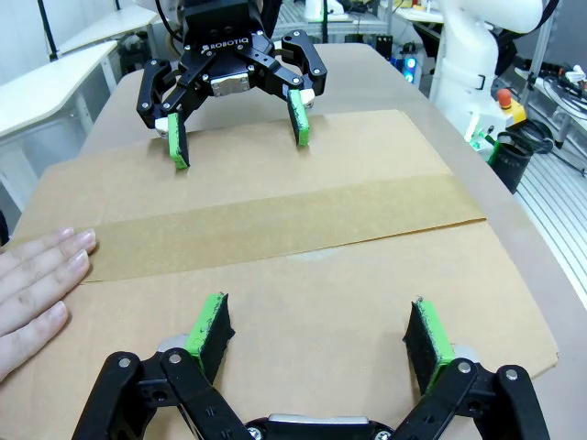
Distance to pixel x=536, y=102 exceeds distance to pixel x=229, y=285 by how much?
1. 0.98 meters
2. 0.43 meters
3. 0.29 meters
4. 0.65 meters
4.
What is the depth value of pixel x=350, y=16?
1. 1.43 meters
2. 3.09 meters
1.
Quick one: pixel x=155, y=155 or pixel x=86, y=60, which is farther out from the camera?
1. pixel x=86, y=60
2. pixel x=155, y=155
1.
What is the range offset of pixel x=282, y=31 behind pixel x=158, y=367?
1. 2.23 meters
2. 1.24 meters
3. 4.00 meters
2.
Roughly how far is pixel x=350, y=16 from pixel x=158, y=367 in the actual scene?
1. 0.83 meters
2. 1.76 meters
2.
